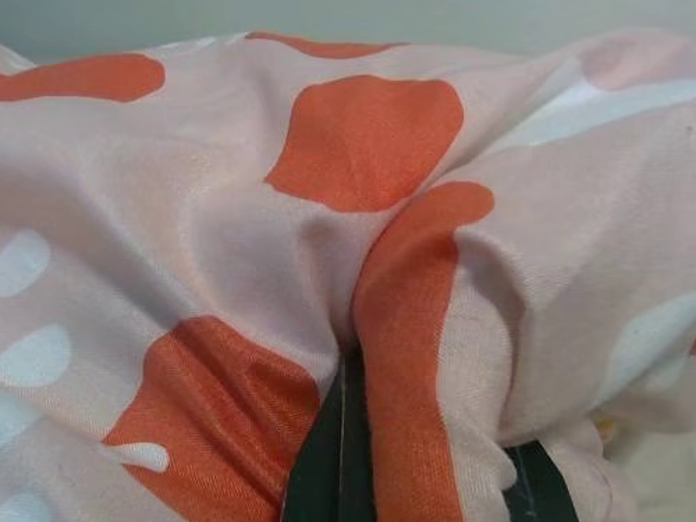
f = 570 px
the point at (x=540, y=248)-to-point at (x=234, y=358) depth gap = 2.1 cm
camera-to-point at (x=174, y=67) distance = 12.7 cm
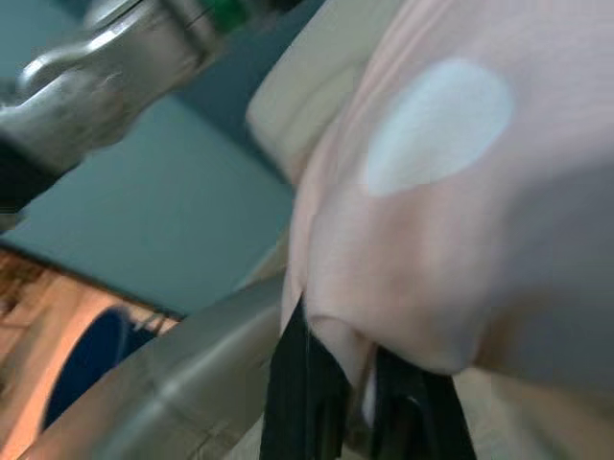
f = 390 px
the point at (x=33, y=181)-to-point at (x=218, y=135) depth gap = 62.5 cm
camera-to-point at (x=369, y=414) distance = 7.0 cm
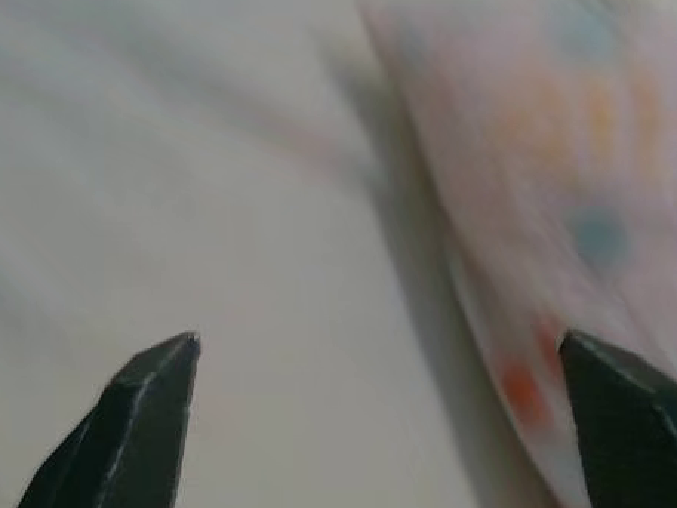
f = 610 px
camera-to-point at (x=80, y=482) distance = 6.7 cm
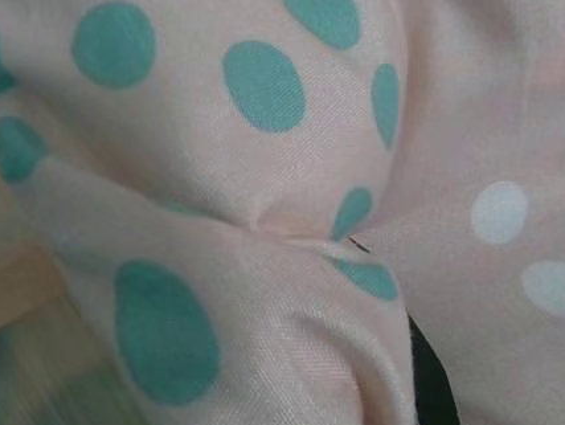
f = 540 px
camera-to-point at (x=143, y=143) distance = 6.7 cm
